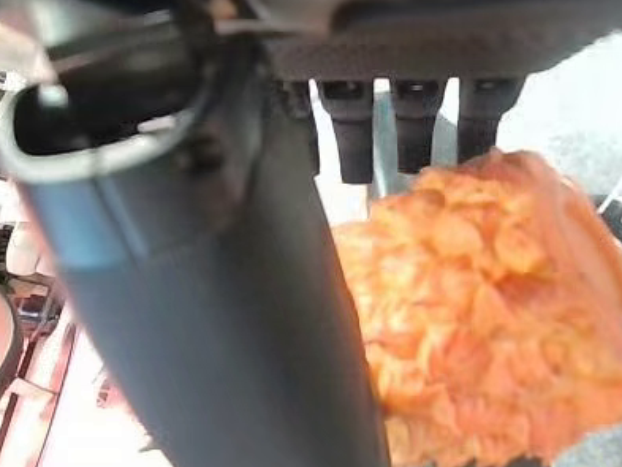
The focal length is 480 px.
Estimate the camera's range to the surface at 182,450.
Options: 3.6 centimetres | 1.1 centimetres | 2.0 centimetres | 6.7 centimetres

6.7 centimetres

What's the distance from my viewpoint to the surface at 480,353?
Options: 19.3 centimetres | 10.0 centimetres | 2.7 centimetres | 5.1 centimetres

10.0 centimetres

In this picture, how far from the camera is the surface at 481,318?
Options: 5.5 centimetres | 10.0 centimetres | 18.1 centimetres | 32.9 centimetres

10.0 centimetres

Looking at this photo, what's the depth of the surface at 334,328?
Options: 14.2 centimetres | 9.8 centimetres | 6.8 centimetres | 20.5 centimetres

6.8 centimetres

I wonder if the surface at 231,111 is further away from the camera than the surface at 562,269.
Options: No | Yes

No

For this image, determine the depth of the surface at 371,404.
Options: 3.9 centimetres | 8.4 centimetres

8.4 centimetres

